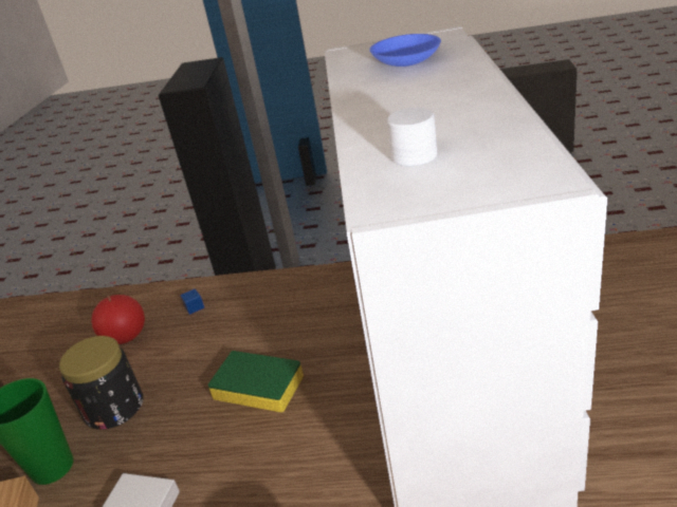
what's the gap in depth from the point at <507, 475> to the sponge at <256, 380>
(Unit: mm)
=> 215
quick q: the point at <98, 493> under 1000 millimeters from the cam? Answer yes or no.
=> yes
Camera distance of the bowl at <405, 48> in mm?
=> 781
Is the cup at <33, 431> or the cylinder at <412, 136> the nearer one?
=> cylinder
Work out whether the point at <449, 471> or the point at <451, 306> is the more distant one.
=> point at <449, 471>
